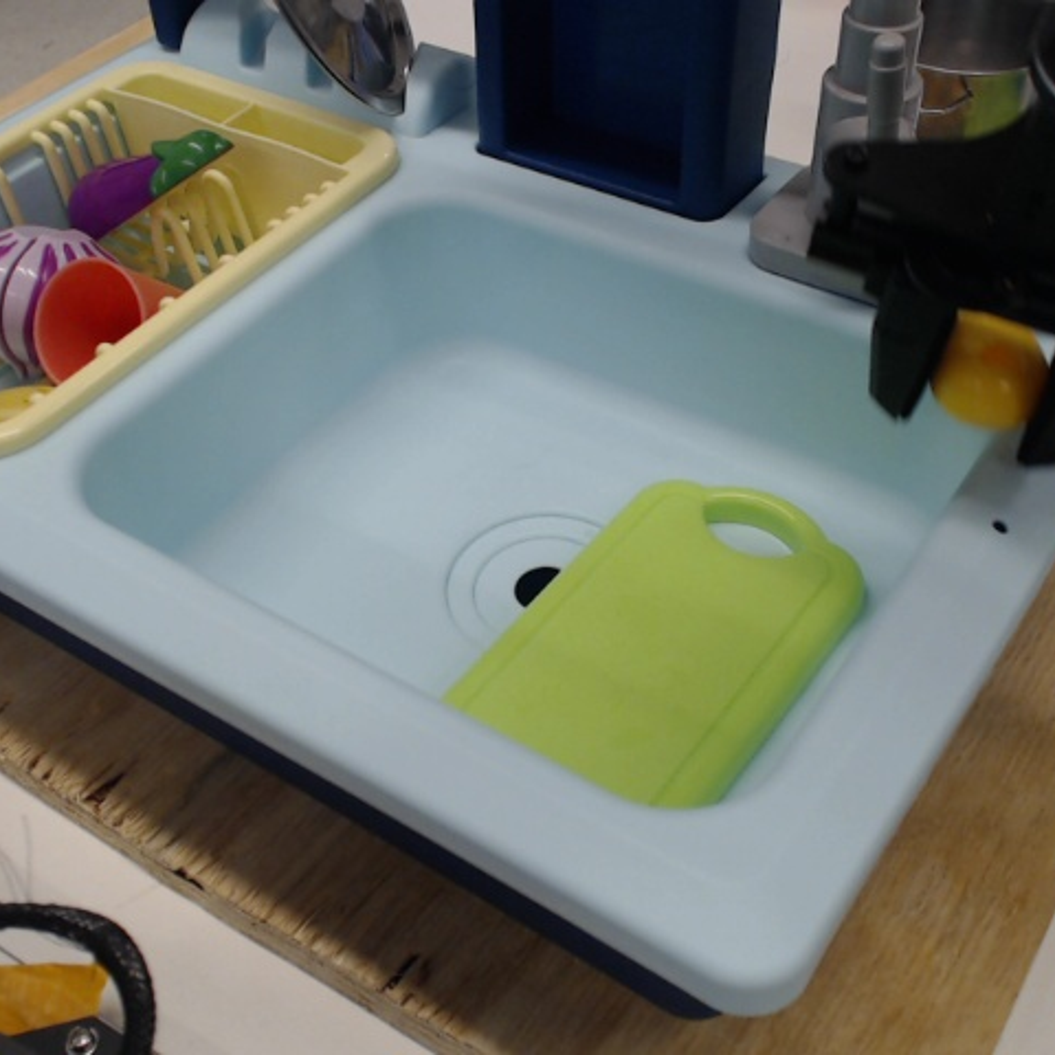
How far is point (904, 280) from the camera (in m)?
0.292
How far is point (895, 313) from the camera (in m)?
0.300
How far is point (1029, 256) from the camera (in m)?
0.275
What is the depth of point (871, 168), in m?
0.287
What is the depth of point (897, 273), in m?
0.292
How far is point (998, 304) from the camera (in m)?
0.298
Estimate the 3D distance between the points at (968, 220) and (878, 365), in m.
0.048
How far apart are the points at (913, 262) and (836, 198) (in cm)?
2.2
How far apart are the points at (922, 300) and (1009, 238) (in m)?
0.025
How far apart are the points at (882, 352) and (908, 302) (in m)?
0.020
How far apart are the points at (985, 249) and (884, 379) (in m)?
0.050
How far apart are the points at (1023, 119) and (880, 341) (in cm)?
5.6
